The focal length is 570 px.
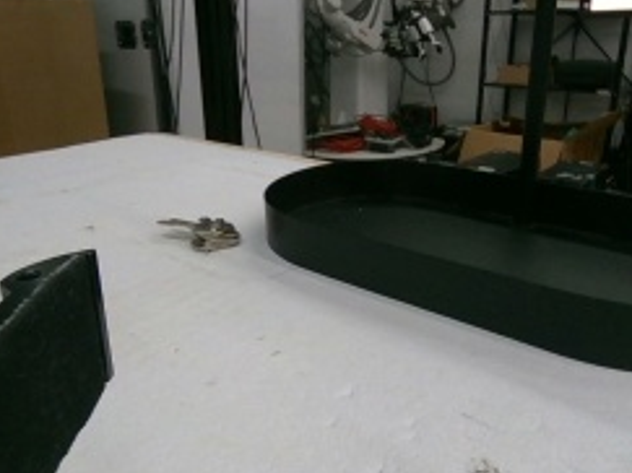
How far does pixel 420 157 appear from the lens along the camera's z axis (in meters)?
3.14

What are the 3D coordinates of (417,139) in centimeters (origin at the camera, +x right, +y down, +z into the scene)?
(59.5, -57.0, 333.1)

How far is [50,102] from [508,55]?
2.53m

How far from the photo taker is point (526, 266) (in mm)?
326

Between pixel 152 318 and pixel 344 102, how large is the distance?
3086mm

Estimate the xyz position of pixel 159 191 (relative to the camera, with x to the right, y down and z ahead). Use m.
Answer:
(-0.135, -0.039, 0.489)

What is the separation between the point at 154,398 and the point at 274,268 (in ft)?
0.41

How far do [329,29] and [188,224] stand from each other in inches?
107.08

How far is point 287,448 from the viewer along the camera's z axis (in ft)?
0.61

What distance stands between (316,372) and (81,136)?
78.17 inches

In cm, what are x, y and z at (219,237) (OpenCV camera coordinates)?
(-6.2, 0.1, 36.3)

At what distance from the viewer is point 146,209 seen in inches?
17.26

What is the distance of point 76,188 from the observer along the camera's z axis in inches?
19.79

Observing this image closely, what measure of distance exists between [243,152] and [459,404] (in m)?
0.46

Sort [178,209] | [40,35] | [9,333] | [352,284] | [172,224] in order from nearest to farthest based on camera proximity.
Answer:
[9,333], [352,284], [172,224], [178,209], [40,35]

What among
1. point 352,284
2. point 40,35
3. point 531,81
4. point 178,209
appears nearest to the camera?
point 352,284

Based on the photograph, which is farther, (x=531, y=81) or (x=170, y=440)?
(x=531, y=81)

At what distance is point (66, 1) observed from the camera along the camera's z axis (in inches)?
72.31

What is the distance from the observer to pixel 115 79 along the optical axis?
7.492 ft

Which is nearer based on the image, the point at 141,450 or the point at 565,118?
the point at 141,450

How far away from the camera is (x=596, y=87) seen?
2.54 meters

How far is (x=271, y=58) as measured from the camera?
2543 mm

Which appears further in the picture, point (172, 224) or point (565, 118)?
point (565, 118)
